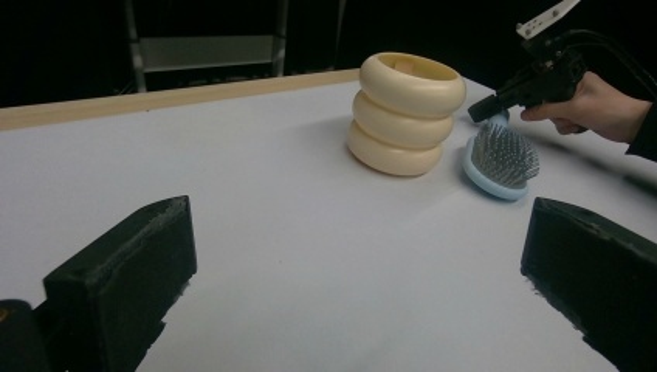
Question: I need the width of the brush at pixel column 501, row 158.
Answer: approx. 71 mm

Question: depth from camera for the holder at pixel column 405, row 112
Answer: approx. 297 mm

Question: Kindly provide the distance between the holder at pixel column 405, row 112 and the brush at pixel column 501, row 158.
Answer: approx. 118 mm

